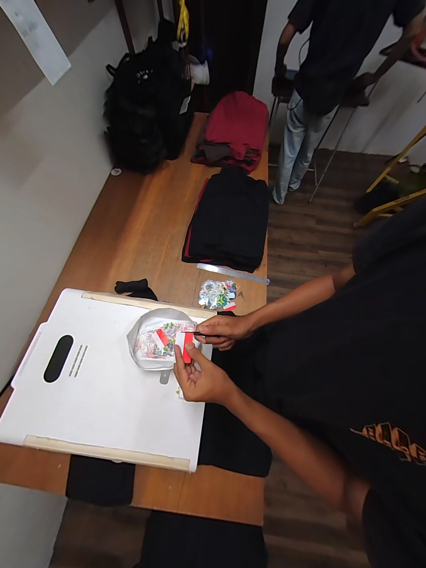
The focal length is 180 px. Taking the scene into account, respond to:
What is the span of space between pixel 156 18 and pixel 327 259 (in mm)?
2211

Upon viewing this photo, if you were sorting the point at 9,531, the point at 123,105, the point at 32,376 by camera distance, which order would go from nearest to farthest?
the point at 32,376 < the point at 123,105 < the point at 9,531

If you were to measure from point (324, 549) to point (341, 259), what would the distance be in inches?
78.79

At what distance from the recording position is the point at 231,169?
3.371ft

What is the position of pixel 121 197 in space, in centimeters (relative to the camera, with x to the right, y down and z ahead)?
(-47.4, -45.0, 95.8)

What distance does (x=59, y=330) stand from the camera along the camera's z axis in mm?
538

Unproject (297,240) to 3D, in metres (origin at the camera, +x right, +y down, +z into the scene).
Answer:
(0.853, -0.443, 1.859)

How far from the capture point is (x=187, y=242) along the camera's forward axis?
84.8 cm

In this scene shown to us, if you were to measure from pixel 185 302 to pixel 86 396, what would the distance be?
1.380 feet

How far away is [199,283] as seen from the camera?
31.59 inches

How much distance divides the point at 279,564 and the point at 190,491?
1081 mm

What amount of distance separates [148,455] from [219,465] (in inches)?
9.34

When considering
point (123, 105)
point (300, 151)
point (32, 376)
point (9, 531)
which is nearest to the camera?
point (32, 376)

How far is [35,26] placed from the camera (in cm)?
33.3

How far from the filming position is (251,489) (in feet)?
1.81

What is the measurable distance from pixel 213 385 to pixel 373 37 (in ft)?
6.33

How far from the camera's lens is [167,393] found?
20.18 inches

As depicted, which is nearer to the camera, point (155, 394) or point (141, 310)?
point (155, 394)

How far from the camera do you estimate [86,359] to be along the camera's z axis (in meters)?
0.52

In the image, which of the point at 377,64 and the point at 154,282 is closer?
the point at 154,282

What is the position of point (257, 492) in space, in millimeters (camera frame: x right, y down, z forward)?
(131, 622, 548)

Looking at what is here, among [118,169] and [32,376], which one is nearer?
[32,376]

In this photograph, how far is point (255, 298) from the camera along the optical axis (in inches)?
30.76
